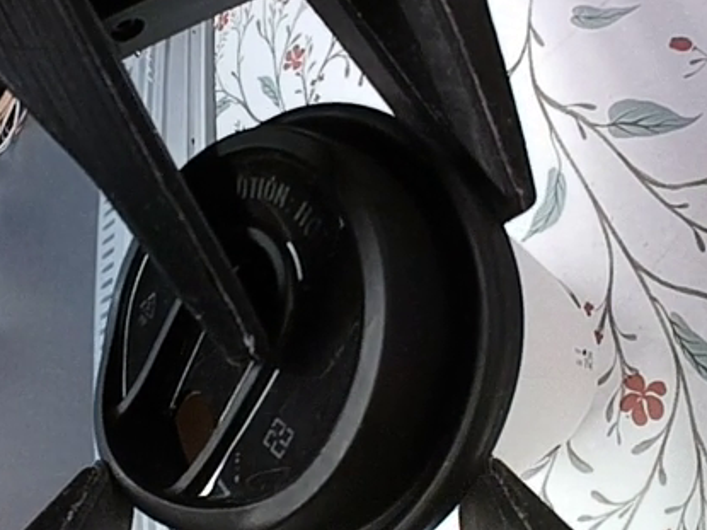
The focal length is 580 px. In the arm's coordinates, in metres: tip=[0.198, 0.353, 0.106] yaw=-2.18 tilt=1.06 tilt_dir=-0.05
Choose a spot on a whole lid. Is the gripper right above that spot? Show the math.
Whole lid: pixel (421, 357)
Where the gripper would land: (294, 496)
Gap right in the image ≈ 0.034 m
Gap up in the image ≈ 0.021 m
Image right, in the arm's axes = (cos(yaw), sin(yaw)) = (cos(-2.18), sin(-2.18)) = (-0.572, -0.820)
Image up, in the arm's axes = (-sin(yaw), cos(yaw)) = (0.820, -0.572)
Move = gap right × image right + gap up × image up = 0.034 × (-0.572, -0.820) + 0.021 × (0.820, -0.572) = (-0.002, -0.040) m
New position = tip + move = (0.198, 0.353) + (-0.002, -0.040) = (0.196, 0.313) m
Length of the move = √((-0.002)² + (-0.040)²) = 0.040 m
Lined up (within 0.02 m)? 0.040 ≥ 0.02, so no
